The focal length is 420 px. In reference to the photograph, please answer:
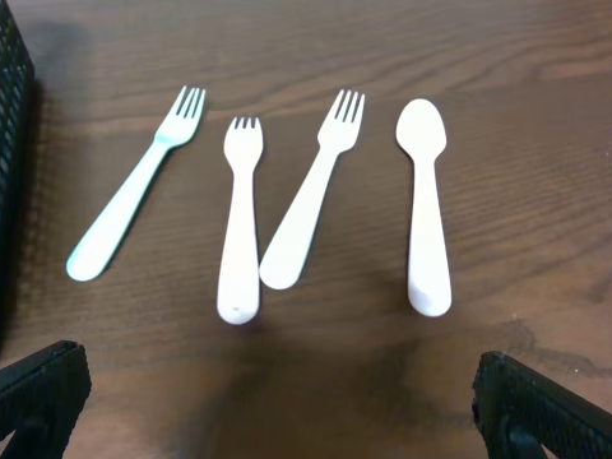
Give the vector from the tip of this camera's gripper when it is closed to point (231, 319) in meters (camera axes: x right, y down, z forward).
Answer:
(-0.032, 0.012, 0.117)

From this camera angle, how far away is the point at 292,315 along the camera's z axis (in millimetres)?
214

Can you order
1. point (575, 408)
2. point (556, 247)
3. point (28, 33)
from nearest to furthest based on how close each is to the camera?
point (575, 408) → point (556, 247) → point (28, 33)

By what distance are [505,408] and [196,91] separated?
0.297 meters

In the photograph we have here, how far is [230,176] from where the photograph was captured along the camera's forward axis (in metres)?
0.268

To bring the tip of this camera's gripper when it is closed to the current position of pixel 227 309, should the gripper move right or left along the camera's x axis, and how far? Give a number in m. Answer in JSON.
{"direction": "left", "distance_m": 0.035}

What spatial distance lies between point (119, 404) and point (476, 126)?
0.284 metres

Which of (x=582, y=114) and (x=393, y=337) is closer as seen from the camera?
(x=393, y=337)

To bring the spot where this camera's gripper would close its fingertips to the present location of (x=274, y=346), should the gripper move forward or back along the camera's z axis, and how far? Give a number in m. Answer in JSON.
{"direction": "forward", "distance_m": 0.110}

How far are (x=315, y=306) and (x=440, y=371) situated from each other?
0.220ft

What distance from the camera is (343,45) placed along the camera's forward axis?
358mm

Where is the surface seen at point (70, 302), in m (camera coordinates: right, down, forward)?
(-0.126, 0.039, 0.213)

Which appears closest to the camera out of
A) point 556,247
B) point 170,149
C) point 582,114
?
point 556,247

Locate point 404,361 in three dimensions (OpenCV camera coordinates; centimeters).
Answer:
(4.7, 6.4, 20.3)

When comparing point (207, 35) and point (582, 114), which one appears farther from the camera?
point (207, 35)

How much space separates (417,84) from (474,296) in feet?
0.598

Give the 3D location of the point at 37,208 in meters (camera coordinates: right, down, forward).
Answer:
(-0.168, -0.013, 0.247)

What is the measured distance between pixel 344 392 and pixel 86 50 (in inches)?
13.67

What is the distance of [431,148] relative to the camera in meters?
0.285

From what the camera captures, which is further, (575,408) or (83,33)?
(83,33)

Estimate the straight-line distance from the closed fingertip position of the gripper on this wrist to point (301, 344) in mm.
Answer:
113

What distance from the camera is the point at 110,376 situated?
0.192 meters

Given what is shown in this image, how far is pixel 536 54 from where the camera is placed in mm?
358

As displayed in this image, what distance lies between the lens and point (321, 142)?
28.5cm

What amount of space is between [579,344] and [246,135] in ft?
0.744

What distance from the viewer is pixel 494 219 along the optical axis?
255 mm

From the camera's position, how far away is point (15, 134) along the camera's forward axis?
25.4 centimetres
